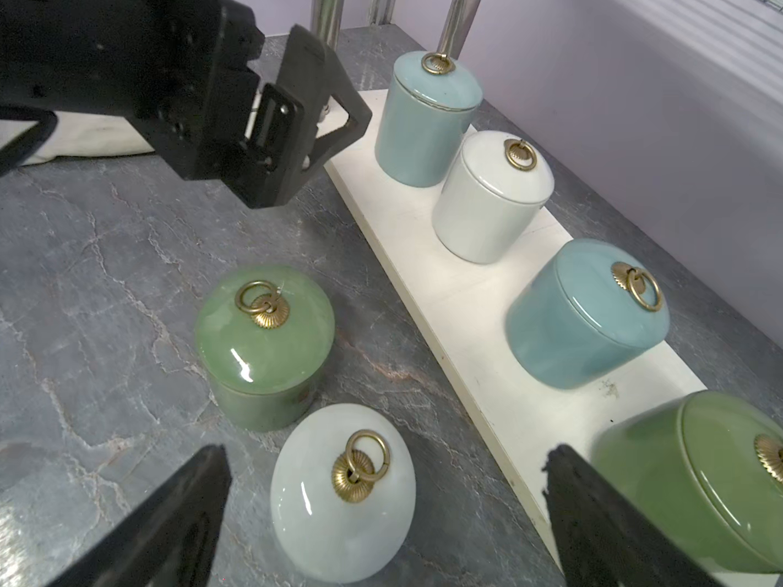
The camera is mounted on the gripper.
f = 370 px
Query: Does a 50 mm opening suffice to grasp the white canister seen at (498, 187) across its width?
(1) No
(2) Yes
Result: (1) No
